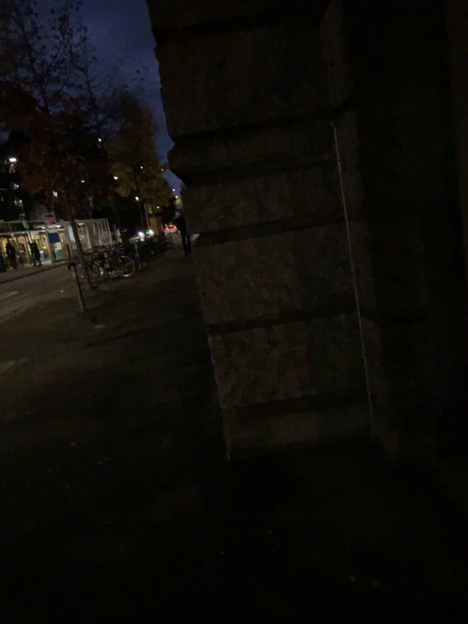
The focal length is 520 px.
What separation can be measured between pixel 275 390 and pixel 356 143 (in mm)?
1403

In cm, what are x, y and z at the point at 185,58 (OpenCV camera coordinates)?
(-24, -125, 265)

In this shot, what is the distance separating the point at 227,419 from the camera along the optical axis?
119 inches

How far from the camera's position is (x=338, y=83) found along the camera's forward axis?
104 inches

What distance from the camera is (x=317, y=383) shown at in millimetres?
2977

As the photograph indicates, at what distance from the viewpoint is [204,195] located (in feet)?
9.04

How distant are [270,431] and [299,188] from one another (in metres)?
1.39

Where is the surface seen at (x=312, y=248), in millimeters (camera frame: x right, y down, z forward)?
(430, -307, 2828)

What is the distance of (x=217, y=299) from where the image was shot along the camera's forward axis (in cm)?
285

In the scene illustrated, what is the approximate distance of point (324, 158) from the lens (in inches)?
108

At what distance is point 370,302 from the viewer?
2.58 meters

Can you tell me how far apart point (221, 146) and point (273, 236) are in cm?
54

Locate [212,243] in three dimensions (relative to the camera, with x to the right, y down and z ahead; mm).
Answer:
(-112, -330, 2797)

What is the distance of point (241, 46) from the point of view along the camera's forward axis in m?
2.64

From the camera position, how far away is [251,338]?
9.60 ft
